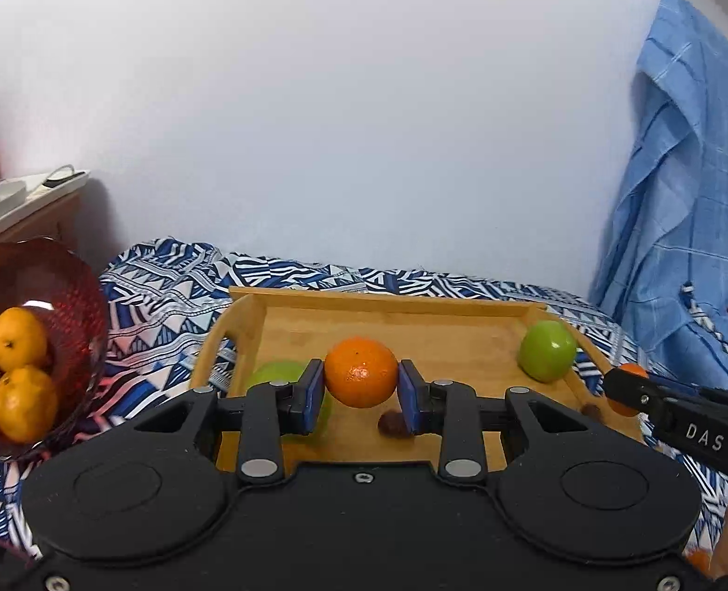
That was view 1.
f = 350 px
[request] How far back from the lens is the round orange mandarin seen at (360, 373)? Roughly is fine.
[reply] The depth of the round orange mandarin seen at (360, 373) is 138 millimetres.
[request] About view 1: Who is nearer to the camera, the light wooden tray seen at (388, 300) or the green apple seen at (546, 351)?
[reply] Measured from the camera, the closer of the light wooden tray seen at (388, 300) and the green apple seen at (546, 351) is the green apple.
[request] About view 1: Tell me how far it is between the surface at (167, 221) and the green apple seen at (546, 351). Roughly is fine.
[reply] The distance of the surface at (167, 221) from the green apple seen at (546, 351) is about 551 millimetres.
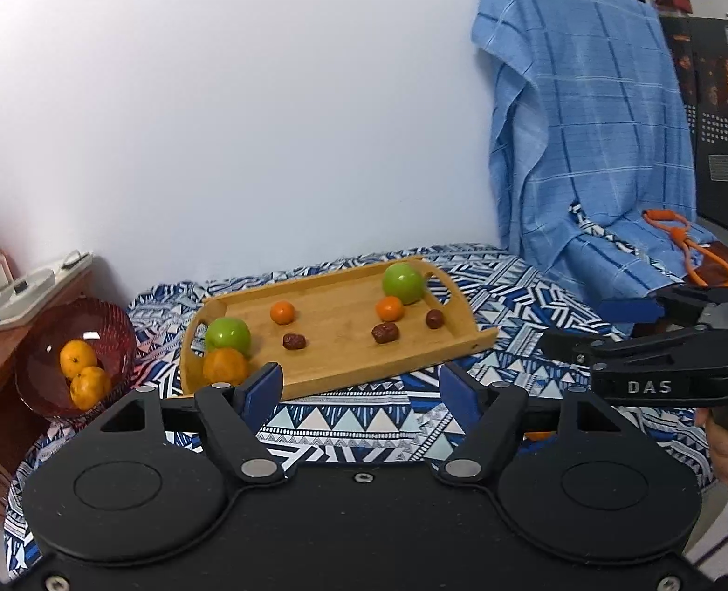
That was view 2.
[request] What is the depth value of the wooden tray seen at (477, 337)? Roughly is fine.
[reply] The wooden tray seen at (477, 337) appears at a camera distance of 367 millimetres.
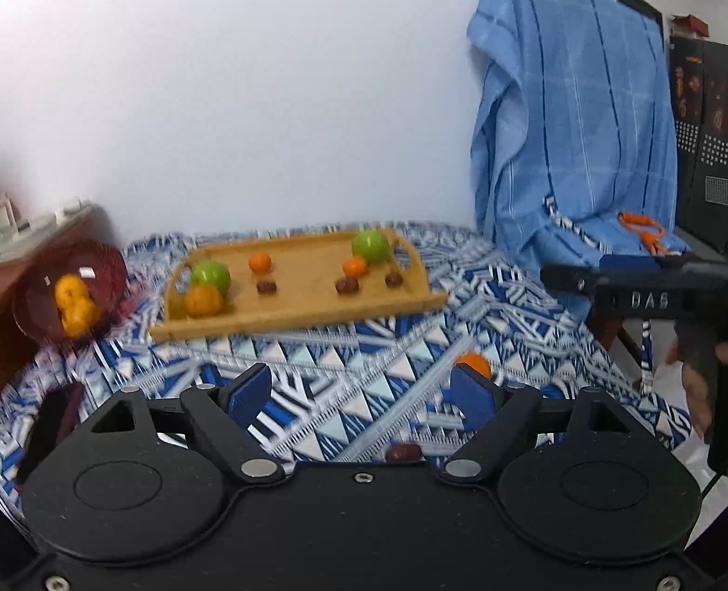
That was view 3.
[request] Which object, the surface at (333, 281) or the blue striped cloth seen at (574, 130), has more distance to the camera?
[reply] Of the pair the surface at (333, 281) and the blue striped cloth seen at (574, 130), the one farther out is the blue striped cloth seen at (574, 130).
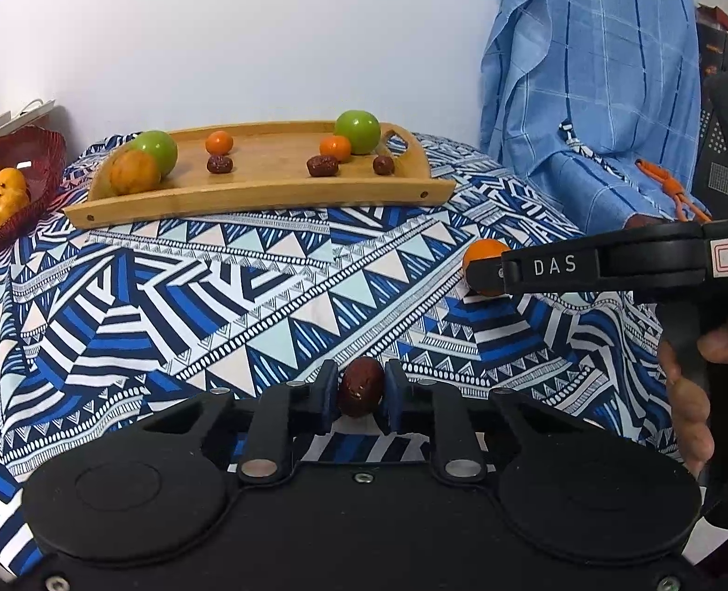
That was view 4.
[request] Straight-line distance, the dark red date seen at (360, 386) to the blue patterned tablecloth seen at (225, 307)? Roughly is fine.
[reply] The straight-line distance between the dark red date seen at (360, 386) and the blue patterned tablecloth seen at (225, 307) is 113 millimetres.
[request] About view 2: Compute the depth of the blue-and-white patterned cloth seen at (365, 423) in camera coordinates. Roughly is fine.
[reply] The distance between the lens and the blue-and-white patterned cloth seen at (365, 423) is 316 millimetres.
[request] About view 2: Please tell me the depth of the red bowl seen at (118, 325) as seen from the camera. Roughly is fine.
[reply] The camera sees the red bowl seen at (118, 325) at a depth of 424 millimetres.
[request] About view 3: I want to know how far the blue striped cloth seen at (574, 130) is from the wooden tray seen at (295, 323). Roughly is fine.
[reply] Taking depth into account, the blue striped cloth seen at (574, 130) and the wooden tray seen at (295, 323) are 739 millimetres apart.
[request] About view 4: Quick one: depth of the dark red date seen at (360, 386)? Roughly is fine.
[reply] From the lens, the dark red date seen at (360, 386) is about 135 millimetres away.
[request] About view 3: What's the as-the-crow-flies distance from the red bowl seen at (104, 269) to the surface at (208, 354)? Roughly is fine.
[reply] The red bowl seen at (104, 269) and the surface at (208, 354) sit about 283 millimetres from each other.
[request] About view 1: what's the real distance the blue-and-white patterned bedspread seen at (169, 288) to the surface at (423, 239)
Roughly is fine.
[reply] The distance separating the blue-and-white patterned bedspread seen at (169, 288) and the surface at (423, 239) is roughly 376 millimetres.
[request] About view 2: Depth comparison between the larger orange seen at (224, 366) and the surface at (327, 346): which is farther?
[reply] Depth comparison of the larger orange seen at (224, 366) and the surface at (327, 346): the farther is the surface at (327, 346).
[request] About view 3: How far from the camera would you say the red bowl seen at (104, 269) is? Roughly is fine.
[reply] Relative to the camera, the red bowl seen at (104, 269) sits at a depth of 457 millimetres.
